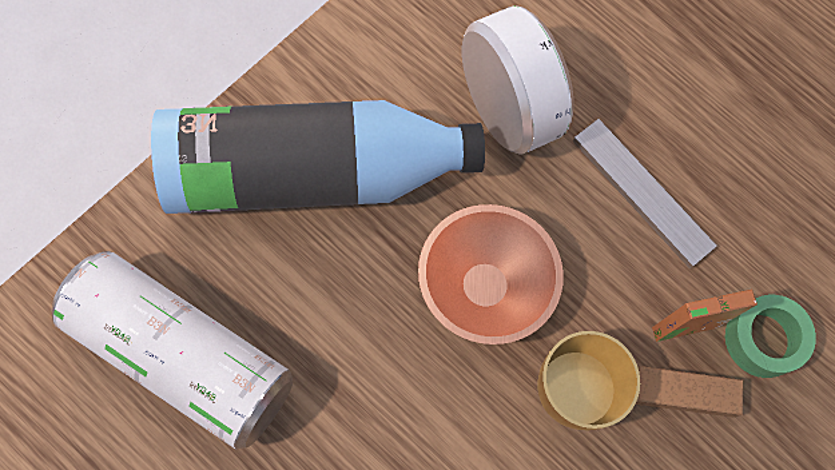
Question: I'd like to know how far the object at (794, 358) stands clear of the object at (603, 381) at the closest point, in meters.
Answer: 0.074

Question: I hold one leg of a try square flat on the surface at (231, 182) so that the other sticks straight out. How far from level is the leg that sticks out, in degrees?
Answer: 40

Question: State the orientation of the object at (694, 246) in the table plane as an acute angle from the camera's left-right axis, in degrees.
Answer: 50

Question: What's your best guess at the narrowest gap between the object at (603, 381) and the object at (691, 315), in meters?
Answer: 0.033

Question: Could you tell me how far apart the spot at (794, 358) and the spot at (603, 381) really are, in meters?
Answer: 0.116

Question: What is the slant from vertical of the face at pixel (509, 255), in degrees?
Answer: 47

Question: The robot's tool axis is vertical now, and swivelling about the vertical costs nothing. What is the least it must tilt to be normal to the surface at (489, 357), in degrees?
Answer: 0

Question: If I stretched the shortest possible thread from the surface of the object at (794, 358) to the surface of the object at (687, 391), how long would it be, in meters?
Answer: 0.011

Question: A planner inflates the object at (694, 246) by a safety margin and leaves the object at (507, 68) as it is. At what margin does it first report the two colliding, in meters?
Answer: 0.019

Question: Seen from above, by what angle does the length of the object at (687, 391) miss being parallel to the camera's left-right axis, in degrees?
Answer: 7

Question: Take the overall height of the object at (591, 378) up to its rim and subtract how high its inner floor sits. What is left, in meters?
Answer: 0.034

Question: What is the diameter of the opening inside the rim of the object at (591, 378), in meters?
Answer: 0.053

